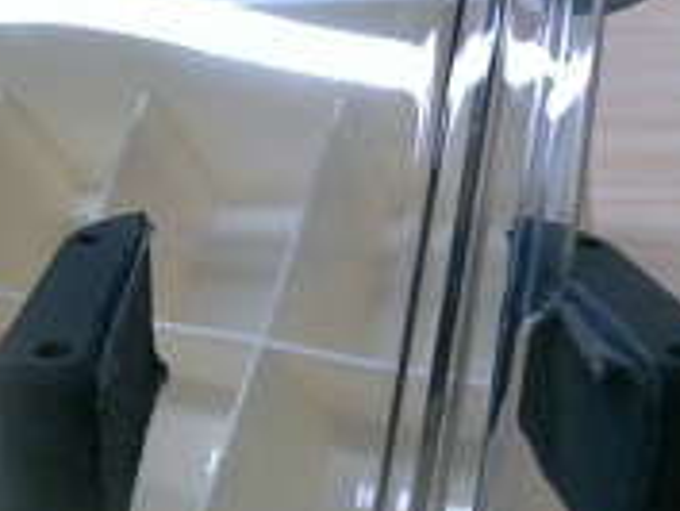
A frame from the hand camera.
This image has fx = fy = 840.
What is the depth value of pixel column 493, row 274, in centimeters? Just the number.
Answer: 9.1
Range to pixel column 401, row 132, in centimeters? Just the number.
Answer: 20.1
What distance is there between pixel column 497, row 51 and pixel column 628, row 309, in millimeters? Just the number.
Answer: 31
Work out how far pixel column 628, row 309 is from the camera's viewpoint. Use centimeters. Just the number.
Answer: 8.3
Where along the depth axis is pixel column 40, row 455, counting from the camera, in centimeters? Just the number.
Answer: 7.4
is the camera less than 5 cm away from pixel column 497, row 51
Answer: no
